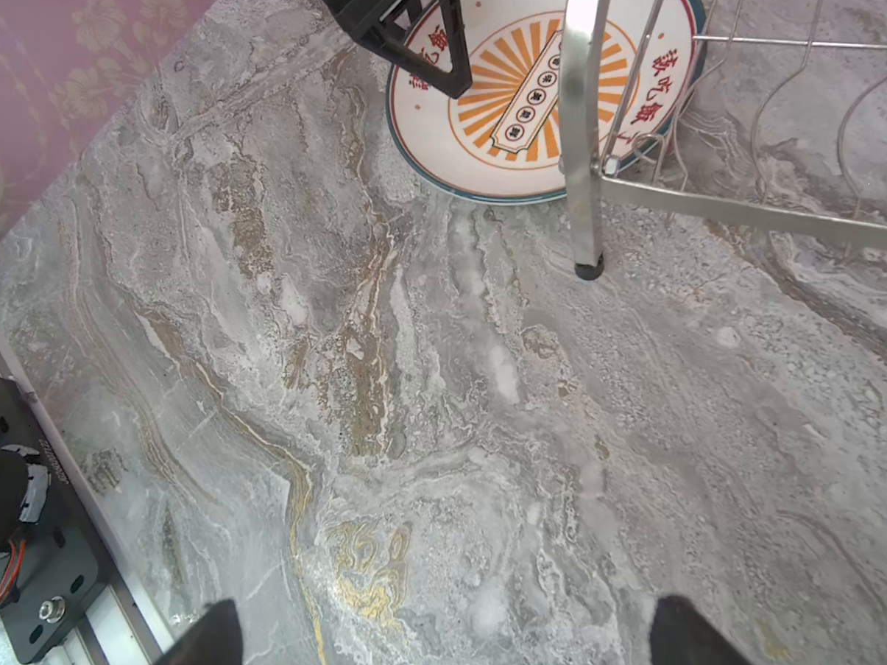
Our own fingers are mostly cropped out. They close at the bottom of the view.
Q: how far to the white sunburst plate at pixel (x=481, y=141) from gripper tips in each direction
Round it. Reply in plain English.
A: 2 cm to the right, 5 cm up and 29 cm forward in the gripper frame.
